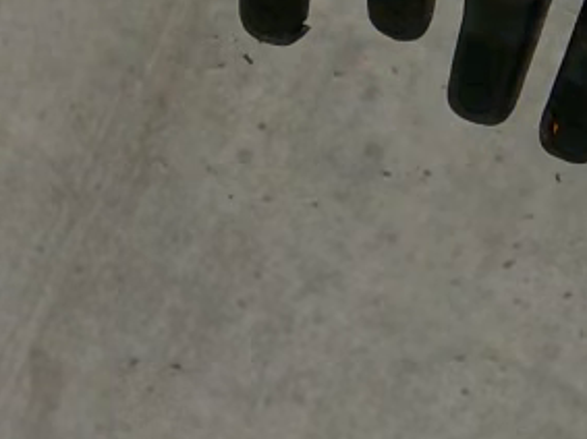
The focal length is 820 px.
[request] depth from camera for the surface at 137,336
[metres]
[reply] I'd estimate 0.695 m.
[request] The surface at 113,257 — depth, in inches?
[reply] Depth: 27.6 in.
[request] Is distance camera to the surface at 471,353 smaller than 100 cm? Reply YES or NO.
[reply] YES
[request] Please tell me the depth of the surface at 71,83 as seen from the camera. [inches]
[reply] The depth is 27.9 in.
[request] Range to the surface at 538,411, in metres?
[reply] Its depth is about 0.648 m.
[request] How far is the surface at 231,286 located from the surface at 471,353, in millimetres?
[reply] It's about 204 mm.
